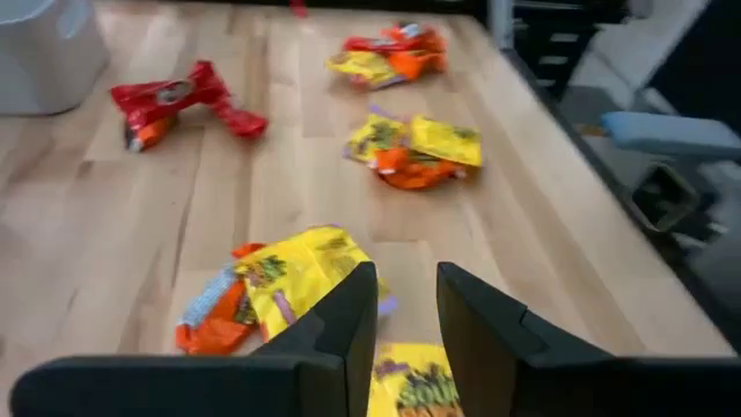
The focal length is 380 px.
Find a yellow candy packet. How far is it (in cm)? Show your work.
Position in the image: (446, 140)
Edges: (411, 131), (480, 150)
Size in the image = √((480 − 411)² + (150 − 131)²) = 72 px
Physical size ≈ 6.6 cm
Distance = focal length × physical size / size in the image = 380 × 6.6 / 72 = 34.8 cm
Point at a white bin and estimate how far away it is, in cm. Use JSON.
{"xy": [52, 46], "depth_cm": 29.7}
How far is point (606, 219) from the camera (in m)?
0.32
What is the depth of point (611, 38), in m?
2.42
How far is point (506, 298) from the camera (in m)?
0.08
